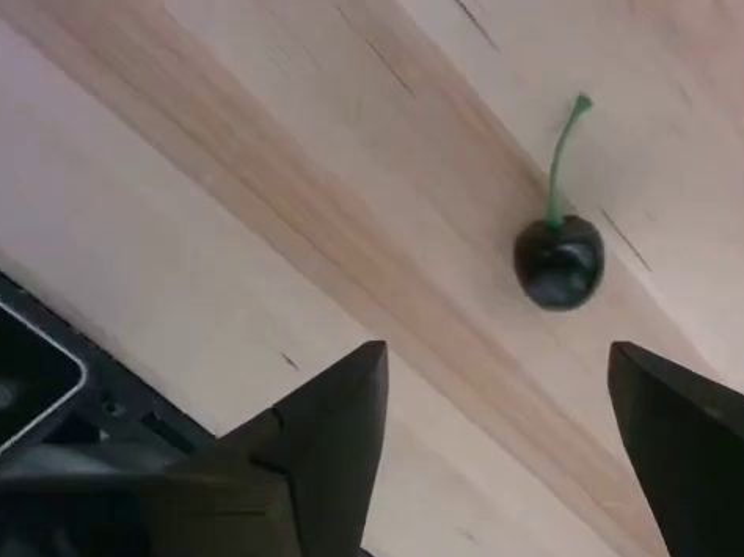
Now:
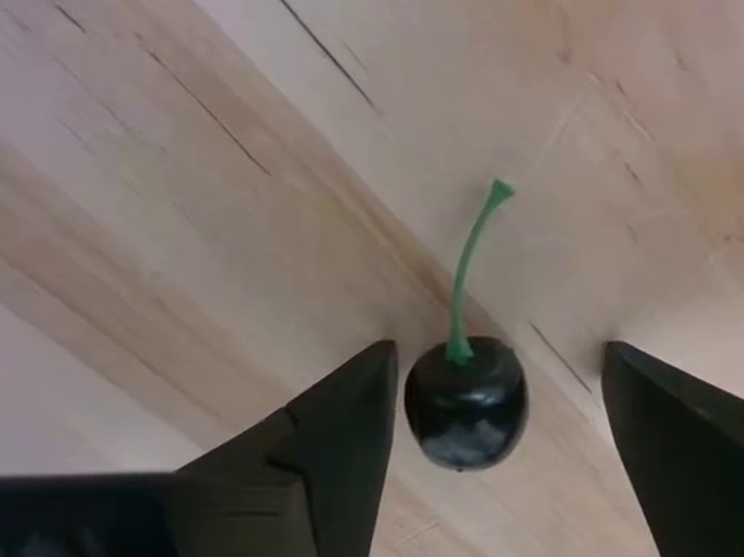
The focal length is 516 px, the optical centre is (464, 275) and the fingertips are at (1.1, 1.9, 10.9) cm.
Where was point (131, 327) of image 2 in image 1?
[306, 217]
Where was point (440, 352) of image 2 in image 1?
[538, 223]
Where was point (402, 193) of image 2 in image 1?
[511, 108]
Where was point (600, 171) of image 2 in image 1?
[658, 89]
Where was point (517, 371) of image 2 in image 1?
[598, 239]
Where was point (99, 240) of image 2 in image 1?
[289, 149]
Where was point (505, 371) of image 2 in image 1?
[590, 236]
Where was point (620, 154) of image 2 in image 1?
[673, 76]
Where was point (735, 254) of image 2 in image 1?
out of view
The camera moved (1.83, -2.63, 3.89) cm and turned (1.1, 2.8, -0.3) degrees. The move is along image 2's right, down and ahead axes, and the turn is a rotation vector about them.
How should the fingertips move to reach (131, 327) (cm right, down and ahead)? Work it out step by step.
Match in image 1: (306, 217)
Lens distortion: small
With the camera's turn undone = (306, 217) rotated by (-1.1, -2.8, 0.3) degrees = (279, 225)
Parallax in x = 279 - 131 = 148 px
Pixels from centre = 279 - 464 = -185 px
Depth = (focal length · move right - pixels from centre · move ahead) / parallax = (516 · 1.83 - (-185) · 3.89) / 148 = (944.28 - (-719.65)) / 148 = 1663.93 / 148 = 11.2 cm
Right of the camera = (x - centre x) · depth / focal length = (131 - 464) · 11.2 / 516 = -7.2 cm
Down from the camera = (y - centre y) · depth / focal length = (327 - 275) · 11.2 / 516 = 1.1 cm
Offset = (right, down, depth) - fingertips = (-7.2, 1.1, 11.2) - (1.1, 1.9, 10.9) = (-8.3, -0.8, 0.3) cm
Between the fingers? no
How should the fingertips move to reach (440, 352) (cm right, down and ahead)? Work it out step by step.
Match in image 1: (538, 223)
Lens distortion: small
With the camera's turn undone = (538, 223) rotated by (-1.1, -2.8, 0.3) degrees = (513, 234)
Parallax in y = 234 - 352 = -118 px
Pixels from centre = 234 - 275 = -41 px
Depth = (focal length · move down - pixels from centre · move ahead) / parallax = (516 · (-2.63) - (-41) · 3.89) / (-118) = (-1357.08 - (-159.49)) / (-118) = -1197.59 / (-118) = 10.1 cm
Right of the camera = (x - centre x) · depth / focal length = (440 - 464) · 10.1 / 516 = -0.5 cm
Down from the camera = (y - centre y) · depth / focal length = (352 - 275) · 10.1 / 516 = 1.5 cm
Offset = (right, down, depth) - fingertips = (-0.5, 1.5, 10.1) - (1.1, 1.9, 10.9) = (-1.6, -0.4, -0.8) cm
Between the fingers? yes
